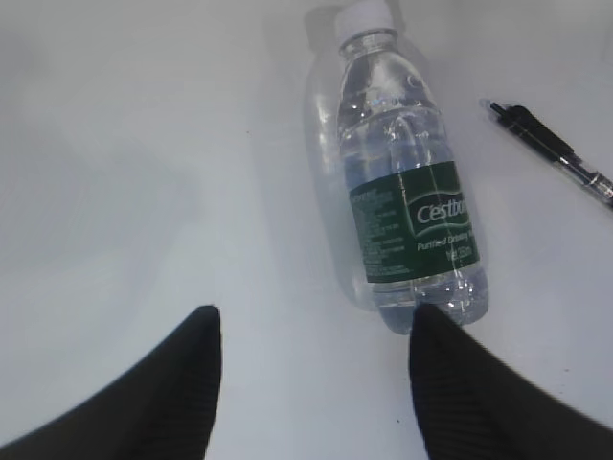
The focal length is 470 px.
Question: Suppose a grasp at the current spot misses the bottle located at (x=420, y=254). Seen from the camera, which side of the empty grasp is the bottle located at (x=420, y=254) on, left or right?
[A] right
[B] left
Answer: [A]

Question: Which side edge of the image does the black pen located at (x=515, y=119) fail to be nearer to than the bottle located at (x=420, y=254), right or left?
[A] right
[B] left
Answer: [B]

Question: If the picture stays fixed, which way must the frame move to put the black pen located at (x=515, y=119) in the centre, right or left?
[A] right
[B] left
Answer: [A]

